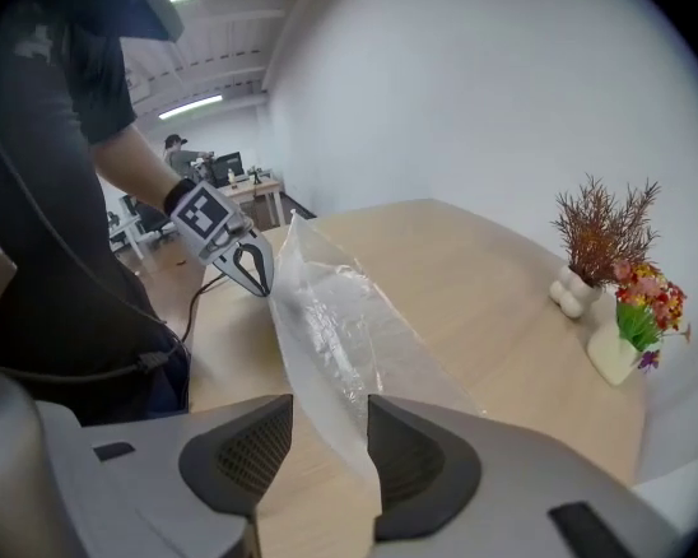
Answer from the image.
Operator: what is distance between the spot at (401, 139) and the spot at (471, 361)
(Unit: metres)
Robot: 1.254 metres
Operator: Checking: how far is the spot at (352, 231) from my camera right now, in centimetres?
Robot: 60.4 centimetres
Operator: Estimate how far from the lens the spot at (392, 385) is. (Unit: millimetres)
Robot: 216 millimetres
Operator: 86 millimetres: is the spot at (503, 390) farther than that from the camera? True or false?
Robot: true
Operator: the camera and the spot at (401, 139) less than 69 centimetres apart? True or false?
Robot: false
